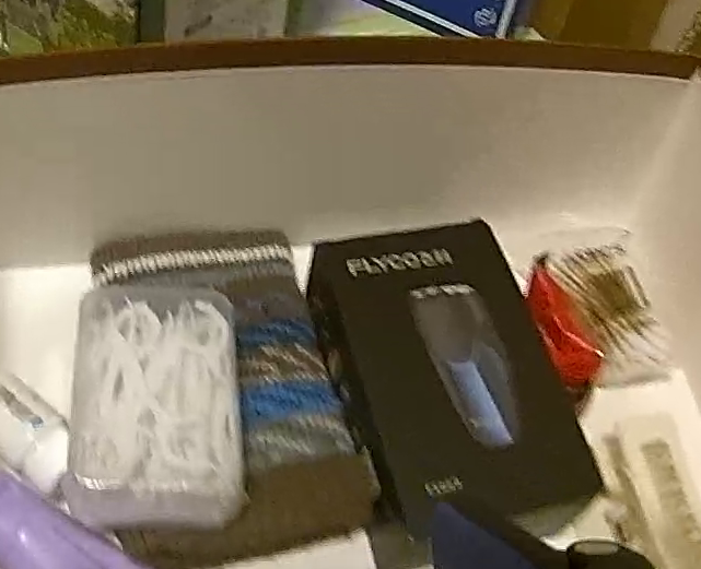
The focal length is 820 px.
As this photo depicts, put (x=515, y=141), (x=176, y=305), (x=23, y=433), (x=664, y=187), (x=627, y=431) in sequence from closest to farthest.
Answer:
(x=23, y=433)
(x=176, y=305)
(x=627, y=431)
(x=515, y=141)
(x=664, y=187)

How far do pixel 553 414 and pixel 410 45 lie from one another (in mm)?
146

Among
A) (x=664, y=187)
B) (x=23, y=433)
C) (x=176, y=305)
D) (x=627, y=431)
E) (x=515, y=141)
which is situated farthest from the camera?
(x=664, y=187)

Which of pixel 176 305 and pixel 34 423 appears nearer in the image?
pixel 34 423

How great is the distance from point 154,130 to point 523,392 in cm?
16.7

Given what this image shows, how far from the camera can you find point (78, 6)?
33.6 centimetres

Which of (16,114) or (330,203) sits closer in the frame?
(16,114)

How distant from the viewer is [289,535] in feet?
0.878

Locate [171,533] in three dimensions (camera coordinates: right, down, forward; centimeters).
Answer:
(-5.8, 8.3, 25.9)

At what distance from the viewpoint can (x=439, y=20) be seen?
0.498m

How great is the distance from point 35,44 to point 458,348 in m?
0.255

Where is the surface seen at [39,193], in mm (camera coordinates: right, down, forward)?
(-121, -37, 303)

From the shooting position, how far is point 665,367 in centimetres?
35.8

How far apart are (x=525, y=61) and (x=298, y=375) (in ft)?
0.502

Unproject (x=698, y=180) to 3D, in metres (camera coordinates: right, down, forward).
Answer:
(0.164, -0.048, 0.354)

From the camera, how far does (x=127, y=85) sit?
27.5cm

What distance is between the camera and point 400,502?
0.262 metres

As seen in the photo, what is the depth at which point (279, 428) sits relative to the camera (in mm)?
288

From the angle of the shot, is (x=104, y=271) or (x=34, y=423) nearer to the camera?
(x=34, y=423)

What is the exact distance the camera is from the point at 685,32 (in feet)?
2.870

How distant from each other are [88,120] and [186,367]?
9.7 centimetres

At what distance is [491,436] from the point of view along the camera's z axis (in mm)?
283

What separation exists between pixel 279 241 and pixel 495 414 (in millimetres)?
123
